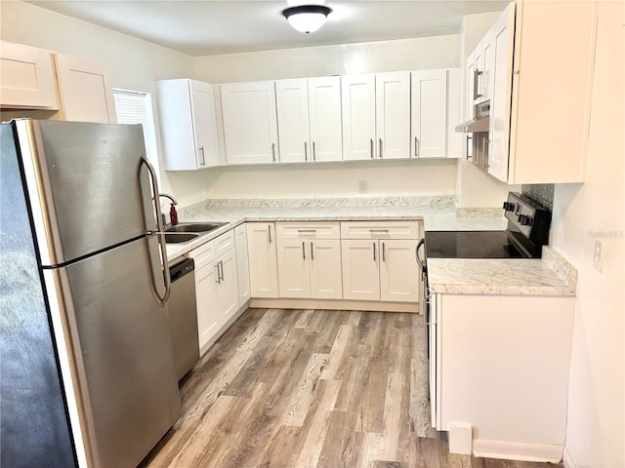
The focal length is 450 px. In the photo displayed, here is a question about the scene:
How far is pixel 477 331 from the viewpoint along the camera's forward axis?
2076mm

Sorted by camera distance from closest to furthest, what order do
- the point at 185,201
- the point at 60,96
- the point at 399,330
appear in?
the point at 60,96, the point at 399,330, the point at 185,201

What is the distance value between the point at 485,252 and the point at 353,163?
212 cm

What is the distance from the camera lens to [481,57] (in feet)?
7.98

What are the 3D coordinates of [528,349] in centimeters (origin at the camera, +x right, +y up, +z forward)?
(98, -52, 205)

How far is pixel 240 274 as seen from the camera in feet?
13.1

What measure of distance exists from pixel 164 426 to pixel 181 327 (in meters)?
0.67

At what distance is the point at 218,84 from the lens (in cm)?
436

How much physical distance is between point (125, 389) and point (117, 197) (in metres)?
0.87

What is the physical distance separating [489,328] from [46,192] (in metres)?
1.91

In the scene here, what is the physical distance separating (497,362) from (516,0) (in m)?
1.53

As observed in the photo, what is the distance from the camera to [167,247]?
9.80ft

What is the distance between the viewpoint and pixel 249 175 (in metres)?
4.71

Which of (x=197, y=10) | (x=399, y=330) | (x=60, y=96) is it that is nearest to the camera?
(x=60, y=96)

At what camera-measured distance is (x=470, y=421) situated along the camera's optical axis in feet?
7.12

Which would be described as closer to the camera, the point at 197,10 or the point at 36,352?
the point at 36,352

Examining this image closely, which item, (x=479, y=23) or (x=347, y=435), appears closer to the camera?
(x=347, y=435)

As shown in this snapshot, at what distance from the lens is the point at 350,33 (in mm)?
3803

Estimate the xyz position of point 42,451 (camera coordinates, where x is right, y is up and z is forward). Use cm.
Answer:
(-113, -91, 189)

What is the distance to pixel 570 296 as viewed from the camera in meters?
1.96

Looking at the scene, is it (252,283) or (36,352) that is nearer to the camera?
(36,352)

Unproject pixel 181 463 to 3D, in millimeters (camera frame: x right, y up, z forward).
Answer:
(-652, -1141, 2246)

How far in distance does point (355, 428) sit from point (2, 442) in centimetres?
165
